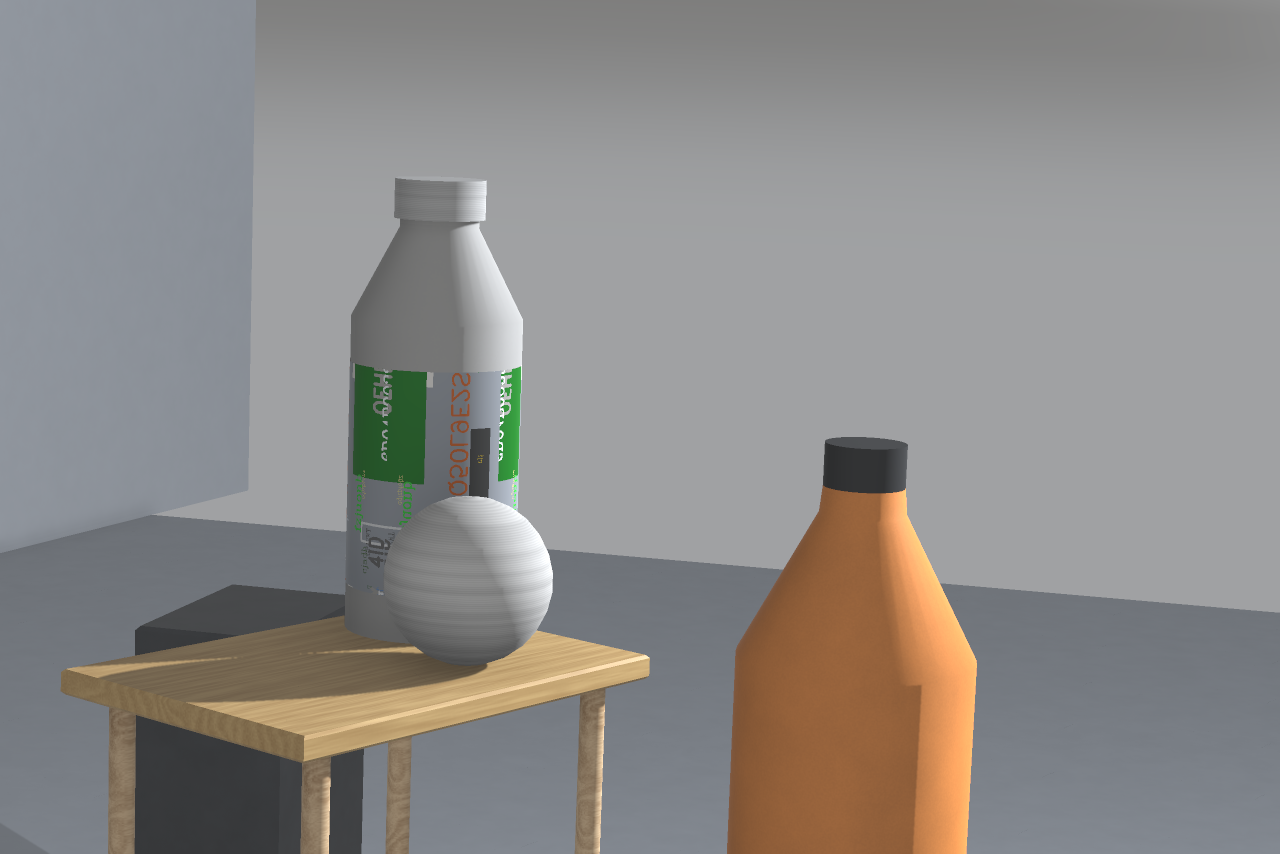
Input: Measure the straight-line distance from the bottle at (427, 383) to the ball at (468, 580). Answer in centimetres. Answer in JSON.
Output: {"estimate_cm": 8}
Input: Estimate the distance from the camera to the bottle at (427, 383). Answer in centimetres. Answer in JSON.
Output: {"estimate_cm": 84}
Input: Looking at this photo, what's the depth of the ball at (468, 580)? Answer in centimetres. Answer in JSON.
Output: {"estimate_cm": 80}
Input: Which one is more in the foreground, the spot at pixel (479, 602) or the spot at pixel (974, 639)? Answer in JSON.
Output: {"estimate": "spot at pixel (479, 602)"}
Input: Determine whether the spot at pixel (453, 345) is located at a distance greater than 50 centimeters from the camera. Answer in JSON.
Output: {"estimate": true}
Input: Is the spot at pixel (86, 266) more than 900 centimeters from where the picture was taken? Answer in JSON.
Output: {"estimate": false}
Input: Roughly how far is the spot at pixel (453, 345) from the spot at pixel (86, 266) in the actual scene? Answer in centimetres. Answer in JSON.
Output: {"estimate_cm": 501}
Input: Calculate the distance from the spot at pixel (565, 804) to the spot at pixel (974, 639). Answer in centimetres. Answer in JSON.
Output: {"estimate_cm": 143}
